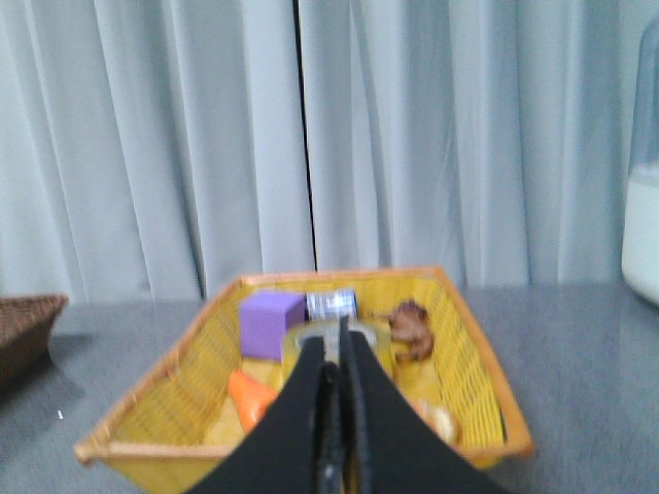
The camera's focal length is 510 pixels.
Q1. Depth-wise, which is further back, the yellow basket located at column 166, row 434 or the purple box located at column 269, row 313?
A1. It's the purple box.

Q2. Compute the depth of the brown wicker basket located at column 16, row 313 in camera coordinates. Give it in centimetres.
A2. Looks like 68.7 centimetres.

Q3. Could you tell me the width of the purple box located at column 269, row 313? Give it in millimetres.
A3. Probably around 59 millimetres.

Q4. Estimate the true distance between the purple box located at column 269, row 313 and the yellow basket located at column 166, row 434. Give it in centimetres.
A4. I'd say 18.4 centimetres.

